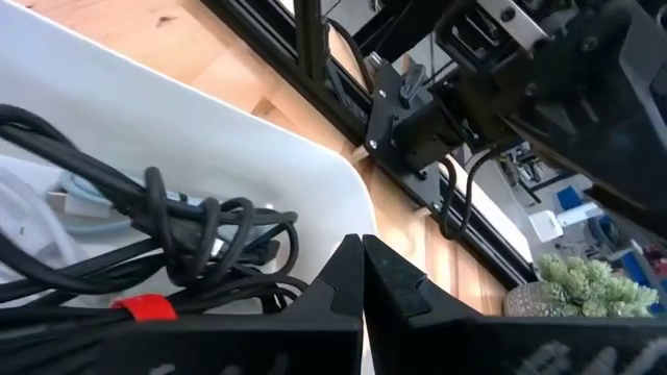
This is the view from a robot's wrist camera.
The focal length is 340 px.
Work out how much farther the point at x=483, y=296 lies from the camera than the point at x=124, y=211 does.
By about 0.287 meters.

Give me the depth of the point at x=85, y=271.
Maybe 0.110 meters.

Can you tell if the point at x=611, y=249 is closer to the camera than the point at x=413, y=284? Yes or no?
no

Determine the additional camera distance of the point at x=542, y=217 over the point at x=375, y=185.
3.363 meters more distance.

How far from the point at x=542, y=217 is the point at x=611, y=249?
It's about 0.933 meters.

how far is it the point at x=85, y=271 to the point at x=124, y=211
My estimate is 0.022 meters.

